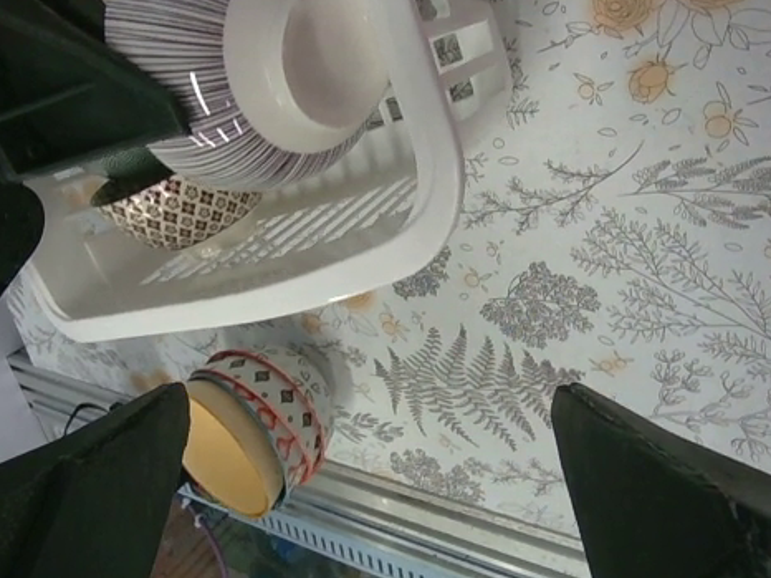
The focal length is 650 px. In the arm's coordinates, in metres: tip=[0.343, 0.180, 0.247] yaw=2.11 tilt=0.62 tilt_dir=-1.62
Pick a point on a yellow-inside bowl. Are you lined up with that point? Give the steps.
Yellow-inside bowl: at (244, 434)
Where the gripper would land if it went straight down: (616, 115)
Error right in the picture ≈ -0.178 m
Error up in the picture ≈ -0.213 m
Picture right, in the arm's axes = (cos(yaw), sin(yaw)) = (cos(2.11), sin(2.11)) = (-0.513, 0.858)
Picture up, in the arm's axes = (-sin(yaw), cos(yaw)) = (-0.858, -0.513)
Move = error right × picture right + error up × picture up = -0.178 × (-0.513, 0.858) + (-0.213) × (-0.858, -0.513) = (0.274, -0.043) m
Goal = tip + move = (0.343, 0.180) + (0.274, -0.043) = (0.617, 0.137) m
Length of the move = √(0.274² + (-0.043)²) = 0.277 m
Lined up (within 0.02 m)? 0.277 ≥ 0.02, so no
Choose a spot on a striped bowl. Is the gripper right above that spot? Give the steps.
Striped bowl: at (253, 35)
Where the gripper would land if it went straight down: (616, 115)
Error right in the picture ≈ -0.084 m
Error up in the picture ≈ 0.056 m
Picture right, in the arm's axes = (cos(yaw), sin(yaw)) = (cos(2.11), sin(2.11)) = (-0.513, 0.858)
Picture up, in the arm's axes = (-sin(yaw), cos(yaw)) = (-0.858, -0.513)
Move = error right × picture right + error up × picture up = -0.084 × (-0.513, 0.858) + 0.056 × (-0.858, -0.513) = (-0.005, -0.101) m
Goal = tip + move = (0.343, 0.180) + (-0.005, -0.101) = (0.338, 0.079) m
Length of the move = √((-0.005)² + (-0.101)²) = 0.101 m
Lined up (within 0.02 m)? 0.101 ≥ 0.02, so no
